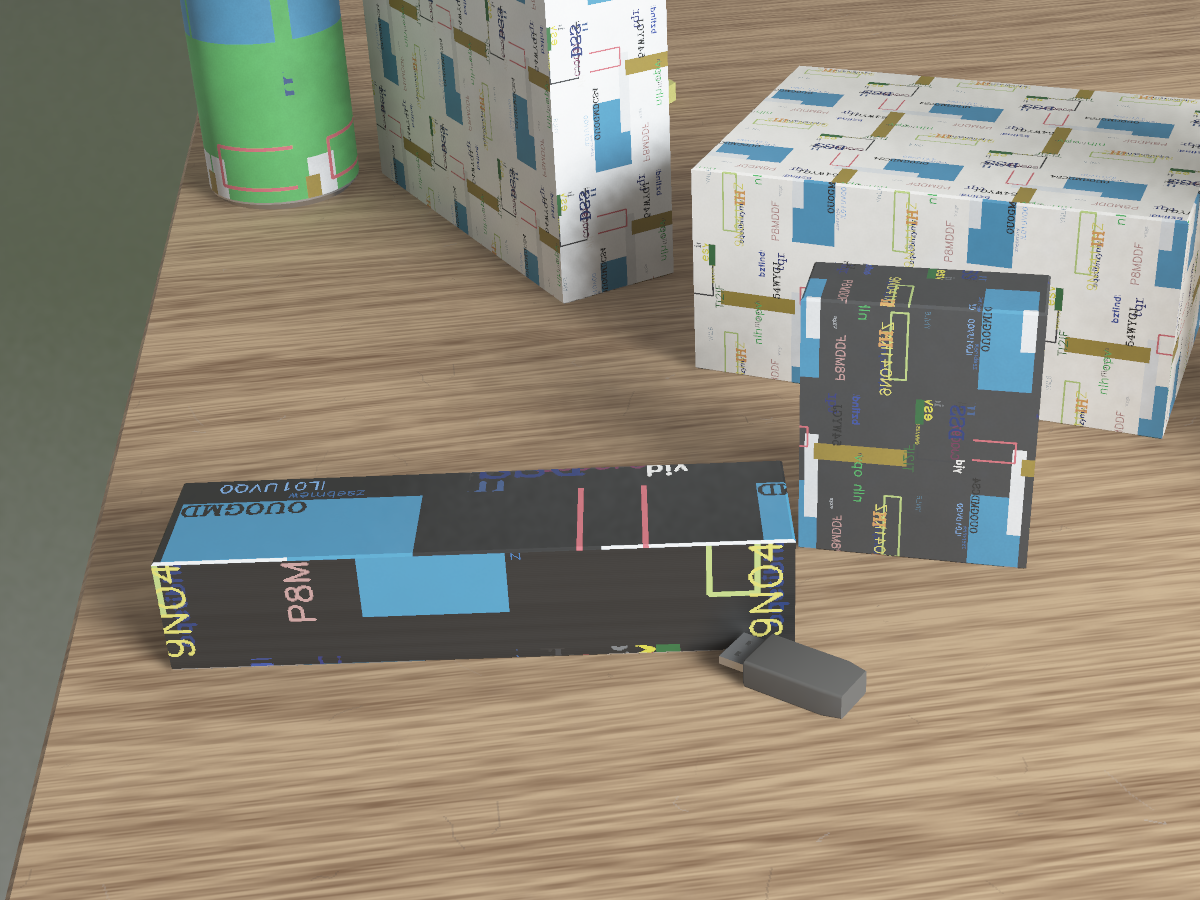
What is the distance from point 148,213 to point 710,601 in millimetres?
2327

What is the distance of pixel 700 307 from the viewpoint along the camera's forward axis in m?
0.690

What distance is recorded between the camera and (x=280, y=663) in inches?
21.41

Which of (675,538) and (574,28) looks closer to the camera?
(675,538)

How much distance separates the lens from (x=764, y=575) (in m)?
0.527

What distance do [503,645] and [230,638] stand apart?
8.2cm

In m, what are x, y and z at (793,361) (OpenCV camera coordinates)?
(0.074, -0.034, 0.685)

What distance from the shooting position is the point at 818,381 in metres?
0.557

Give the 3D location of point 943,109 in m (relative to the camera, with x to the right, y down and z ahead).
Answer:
(0.135, -0.134, 0.706)

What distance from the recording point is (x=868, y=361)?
54.9 cm

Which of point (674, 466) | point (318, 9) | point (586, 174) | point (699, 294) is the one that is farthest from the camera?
point (318, 9)

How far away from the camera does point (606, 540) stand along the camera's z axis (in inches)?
20.70

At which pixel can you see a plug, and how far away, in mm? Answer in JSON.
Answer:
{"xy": [797, 674], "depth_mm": 514}

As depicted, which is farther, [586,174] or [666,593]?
[586,174]

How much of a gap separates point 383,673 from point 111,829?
0.094 meters

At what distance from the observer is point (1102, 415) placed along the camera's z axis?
644 mm

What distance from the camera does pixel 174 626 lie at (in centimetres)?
53.7
